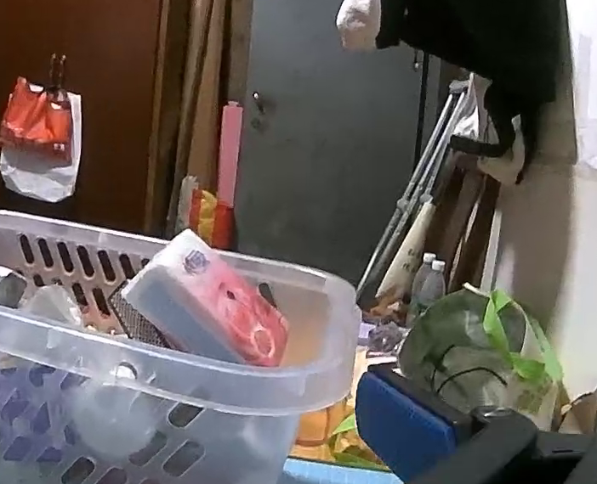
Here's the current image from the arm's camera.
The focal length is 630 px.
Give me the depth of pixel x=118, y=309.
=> ~291 mm
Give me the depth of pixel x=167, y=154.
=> ~2538 mm
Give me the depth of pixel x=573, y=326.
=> ~1097 mm
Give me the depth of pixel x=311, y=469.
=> ~409 mm
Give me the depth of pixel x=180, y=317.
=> ~270 mm
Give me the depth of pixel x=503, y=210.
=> ~1533 mm
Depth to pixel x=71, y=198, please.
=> ~2393 mm
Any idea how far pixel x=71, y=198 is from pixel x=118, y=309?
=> ~2261 mm
